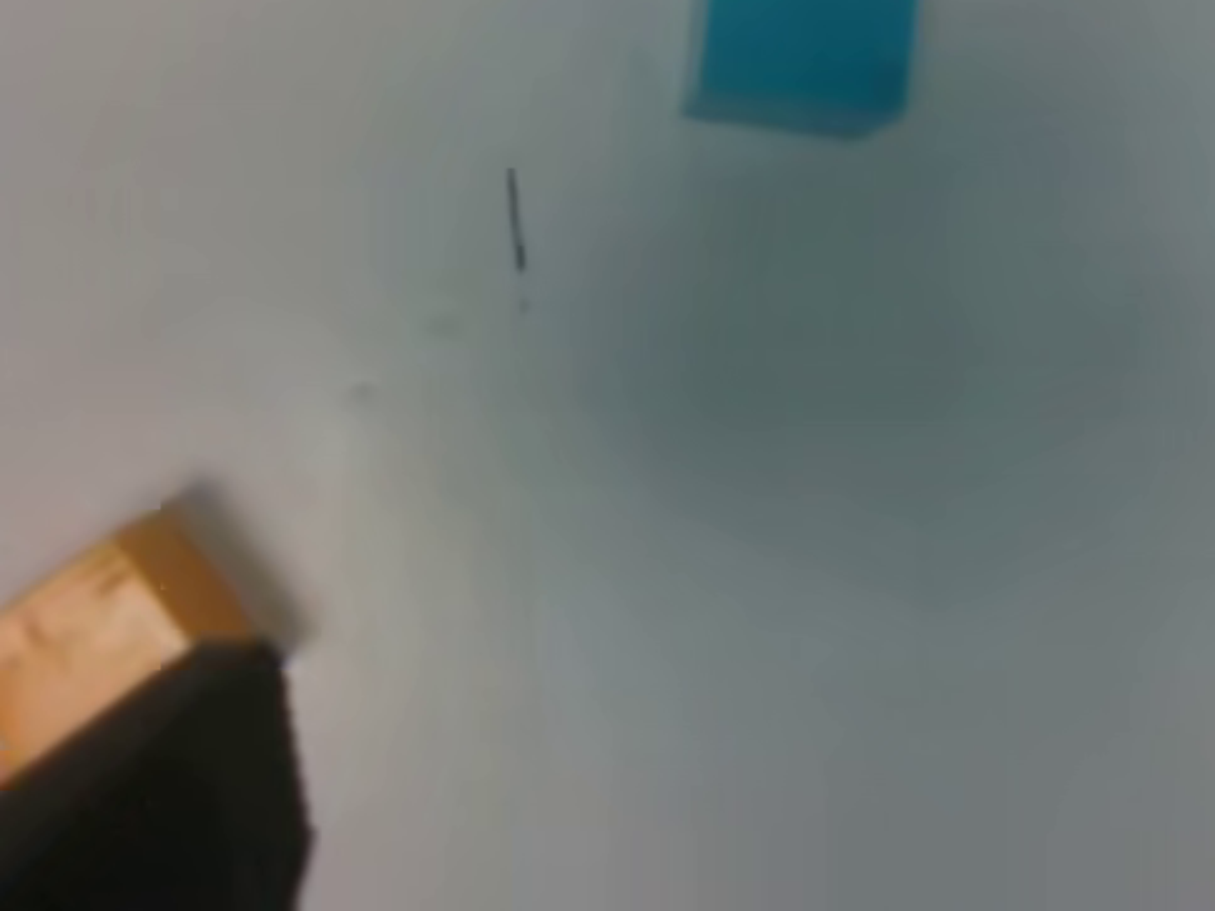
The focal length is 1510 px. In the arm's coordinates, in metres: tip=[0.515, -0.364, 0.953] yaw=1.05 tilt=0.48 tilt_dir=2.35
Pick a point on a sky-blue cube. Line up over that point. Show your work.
Sky-blue cube: pixel (804, 6)
Going straight down, the gripper lands at: (687, 528)
Gap right in the image ~ 0.019 m
Gap up in the image ~ 0.101 m
Image right, in the arm's axes = (cos(yaw), sin(yaw)) = (cos(1.05), sin(1.05)) = (0.498, 0.867)
Image up, in the arm's axes = (-sin(yaw), cos(yaw)) = (-0.867, 0.498)
Move = gap right * image right + gap up * image up = 0.019 * (0.498, 0.867) + 0.101 * (-0.867, 0.498) = (-0.078, 0.067) m
Goal = tip + move = (0.515, -0.364) + (-0.078, 0.067) = (0.437, -0.297) m
Length of the move = sqrt((-0.078)**2 + 0.067**2) = 0.103 m
Lined up already (within 0.02 m)? 0.103 >= 0.02, so no
